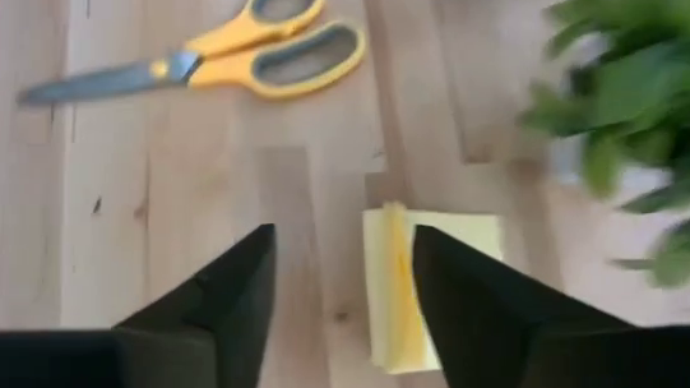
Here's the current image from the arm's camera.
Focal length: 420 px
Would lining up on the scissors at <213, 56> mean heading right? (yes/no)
no
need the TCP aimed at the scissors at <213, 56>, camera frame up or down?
up
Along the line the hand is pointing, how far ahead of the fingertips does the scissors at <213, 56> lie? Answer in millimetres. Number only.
149
